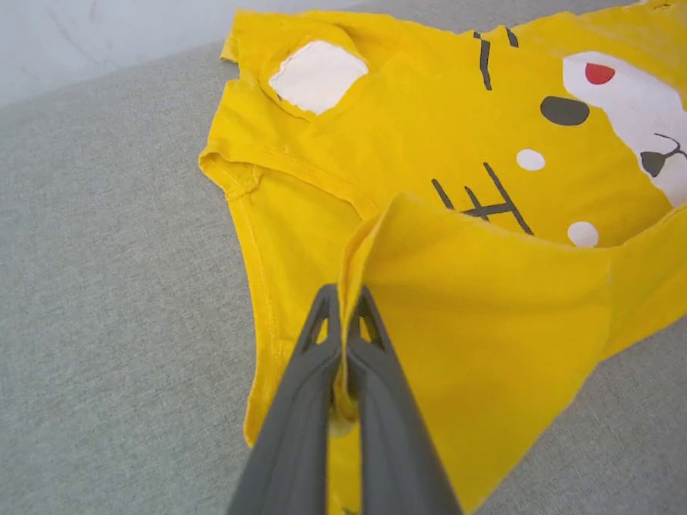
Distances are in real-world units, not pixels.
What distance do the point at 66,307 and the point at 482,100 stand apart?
0.949ft

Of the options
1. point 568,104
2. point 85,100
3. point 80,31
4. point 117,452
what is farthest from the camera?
point 80,31

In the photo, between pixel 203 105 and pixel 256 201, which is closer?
pixel 256 201

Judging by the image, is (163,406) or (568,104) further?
(568,104)

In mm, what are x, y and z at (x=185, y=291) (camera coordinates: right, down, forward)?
(-84, 18, 203)

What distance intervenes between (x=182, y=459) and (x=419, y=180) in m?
0.19

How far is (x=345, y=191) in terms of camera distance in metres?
0.23

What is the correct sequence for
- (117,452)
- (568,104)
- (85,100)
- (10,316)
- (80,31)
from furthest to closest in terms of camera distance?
(80,31)
(85,100)
(568,104)
(10,316)
(117,452)

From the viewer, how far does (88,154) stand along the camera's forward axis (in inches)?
10.13

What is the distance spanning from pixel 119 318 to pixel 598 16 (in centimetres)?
45.1

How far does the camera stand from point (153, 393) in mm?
181

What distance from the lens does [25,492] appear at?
165 mm

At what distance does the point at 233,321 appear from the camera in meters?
0.20

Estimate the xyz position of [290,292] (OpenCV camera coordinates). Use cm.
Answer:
(-2.7, 1.8, 19.5)

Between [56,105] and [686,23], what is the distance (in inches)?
22.21

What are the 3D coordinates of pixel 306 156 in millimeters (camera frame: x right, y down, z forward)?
(-24, -64, 239)

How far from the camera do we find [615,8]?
0.33 metres

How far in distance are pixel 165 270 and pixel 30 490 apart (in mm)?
113

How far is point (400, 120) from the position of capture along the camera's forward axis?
25.2 centimetres

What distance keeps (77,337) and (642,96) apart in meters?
0.40

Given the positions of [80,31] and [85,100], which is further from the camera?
[80,31]

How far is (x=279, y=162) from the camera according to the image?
233 mm

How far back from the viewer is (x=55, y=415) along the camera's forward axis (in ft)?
0.58
